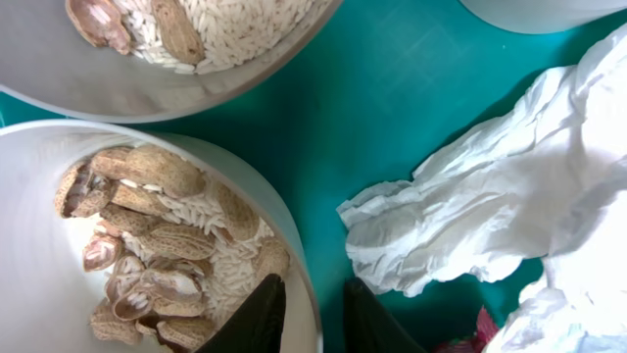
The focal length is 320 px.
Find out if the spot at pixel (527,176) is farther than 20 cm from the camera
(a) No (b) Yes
(a)
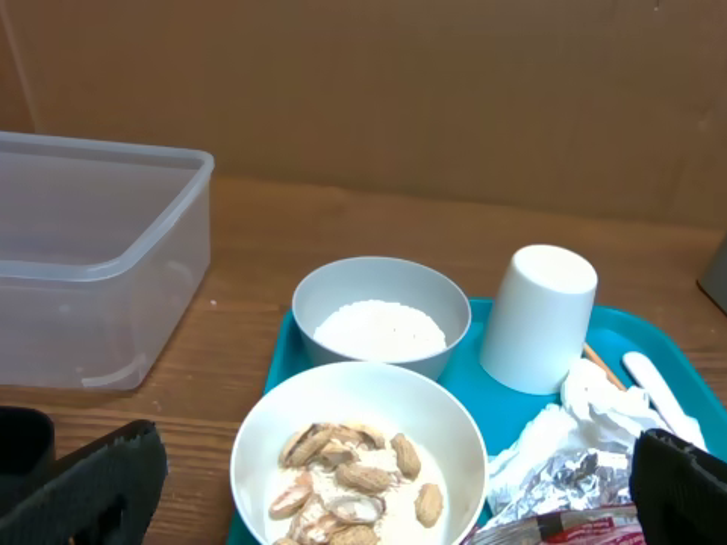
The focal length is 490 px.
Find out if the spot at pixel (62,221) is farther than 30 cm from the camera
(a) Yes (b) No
(a)
